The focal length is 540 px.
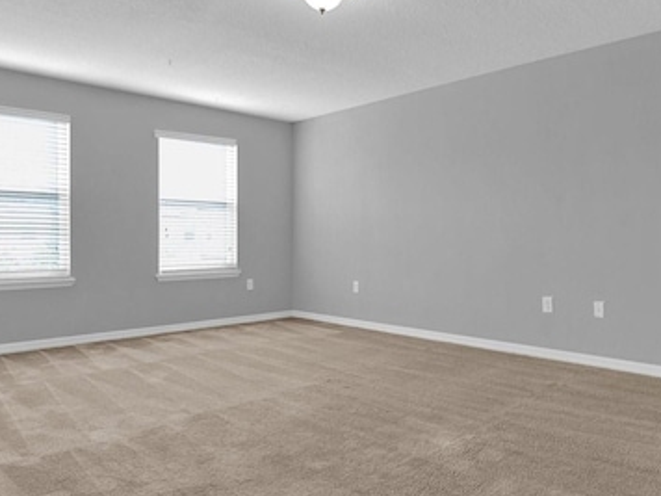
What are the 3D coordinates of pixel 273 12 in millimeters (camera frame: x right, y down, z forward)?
(-352, -1570, 3711)

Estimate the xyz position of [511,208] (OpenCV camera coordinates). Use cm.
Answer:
(164, -35, 471)

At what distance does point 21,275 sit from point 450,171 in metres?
4.06

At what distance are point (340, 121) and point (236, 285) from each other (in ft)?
7.65

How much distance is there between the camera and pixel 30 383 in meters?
4.11

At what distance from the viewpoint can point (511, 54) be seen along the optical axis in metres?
4.37

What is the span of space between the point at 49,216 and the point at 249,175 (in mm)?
2231

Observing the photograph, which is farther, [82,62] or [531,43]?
[82,62]

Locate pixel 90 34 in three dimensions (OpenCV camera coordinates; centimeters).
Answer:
(-172, -156, 427)

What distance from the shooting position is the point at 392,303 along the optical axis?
19.1 feet

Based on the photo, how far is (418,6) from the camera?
3.50m

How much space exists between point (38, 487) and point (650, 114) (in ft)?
14.0

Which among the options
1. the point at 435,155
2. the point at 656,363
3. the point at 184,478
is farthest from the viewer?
the point at 435,155

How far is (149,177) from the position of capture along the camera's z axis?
609 centimetres

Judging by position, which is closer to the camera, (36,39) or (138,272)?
(36,39)

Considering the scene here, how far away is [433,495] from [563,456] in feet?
2.44

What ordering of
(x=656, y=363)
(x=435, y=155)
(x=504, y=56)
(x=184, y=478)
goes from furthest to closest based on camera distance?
(x=435, y=155), (x=504, y=56), (x=656, y=363), (x=184, y=478)

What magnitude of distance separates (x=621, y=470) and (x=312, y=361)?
273 cm

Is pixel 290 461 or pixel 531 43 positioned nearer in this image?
pixel 290 461

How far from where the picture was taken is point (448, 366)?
4.21 meters

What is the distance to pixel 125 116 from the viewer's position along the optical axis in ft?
19.5

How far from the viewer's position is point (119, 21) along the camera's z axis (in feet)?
13.1

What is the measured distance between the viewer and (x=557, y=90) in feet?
14.2
